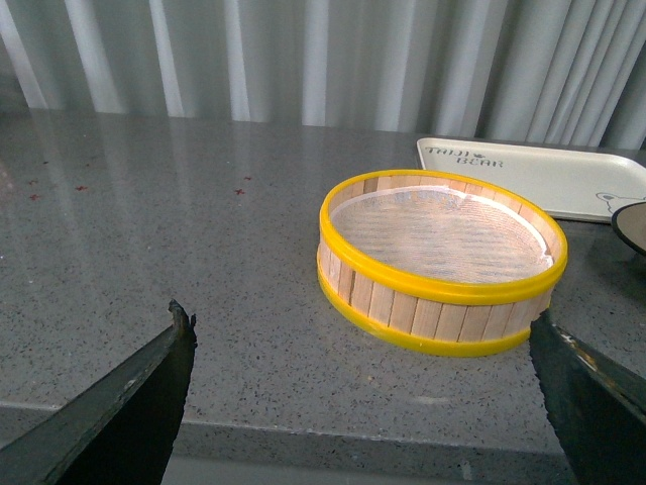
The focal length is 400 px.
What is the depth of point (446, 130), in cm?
79.8
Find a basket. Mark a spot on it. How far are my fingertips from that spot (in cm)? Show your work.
Where the fingertips would meet: pixel (357, 334), depth ≈ 10.2 cm
Basket: pixel (465, 302), depth ≈ 28.1 cm
Ahead = object depth − fingertip depth = 28.1 − 10.2 = 17.9 cm
Right of the fingertips ≈ 9.1 cm
Down from the fingertips ≈ 1.6 cm
Straight-line distance = √(ahead² + right² + down²) = √(17.9² + 9.1² + 1.6²) = 20.1 cm
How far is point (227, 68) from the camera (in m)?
0.776
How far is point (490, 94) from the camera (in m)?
0.784
